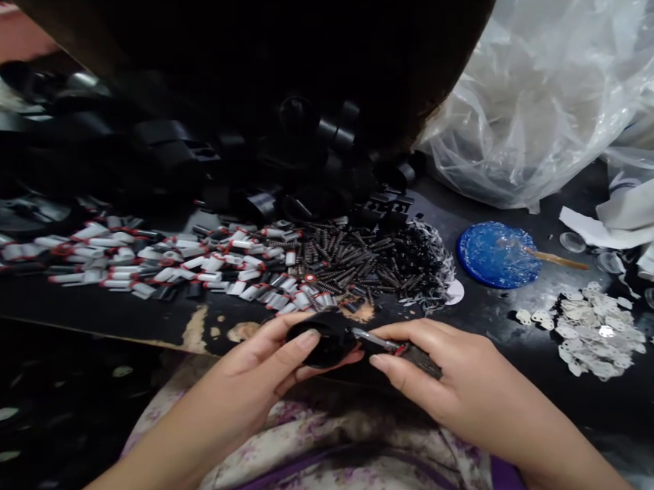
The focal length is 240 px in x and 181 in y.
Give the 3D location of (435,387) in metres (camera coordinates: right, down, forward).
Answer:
(0.064, 0.118, 0.134)

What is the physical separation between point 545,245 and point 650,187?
0.213 m

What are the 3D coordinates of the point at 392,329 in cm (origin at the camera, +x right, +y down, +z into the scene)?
(4.6, 8.2, 16.9)

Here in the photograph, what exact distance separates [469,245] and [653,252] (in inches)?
13.93

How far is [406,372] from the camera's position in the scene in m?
0.145

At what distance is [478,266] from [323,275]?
189mm

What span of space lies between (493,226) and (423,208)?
4.14 inches

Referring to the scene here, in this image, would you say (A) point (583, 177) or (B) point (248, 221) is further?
(A) point (583, 177)

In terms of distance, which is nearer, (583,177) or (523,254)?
(523,254)

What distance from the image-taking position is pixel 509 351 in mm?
232

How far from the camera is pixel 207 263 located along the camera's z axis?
0.268m

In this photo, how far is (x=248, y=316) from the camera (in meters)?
0.261

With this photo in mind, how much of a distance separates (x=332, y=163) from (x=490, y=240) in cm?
22.3

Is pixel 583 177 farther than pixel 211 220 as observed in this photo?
Yes

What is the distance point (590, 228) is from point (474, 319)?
0.327 metres

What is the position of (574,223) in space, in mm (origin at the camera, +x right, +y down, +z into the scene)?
(414, -54, 313)

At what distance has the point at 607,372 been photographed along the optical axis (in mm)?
196

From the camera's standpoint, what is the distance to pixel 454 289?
0.262 m

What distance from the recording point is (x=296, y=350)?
18.6 cm

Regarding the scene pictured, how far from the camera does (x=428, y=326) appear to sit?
156 millimetres

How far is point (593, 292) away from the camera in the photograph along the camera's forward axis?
0.252m
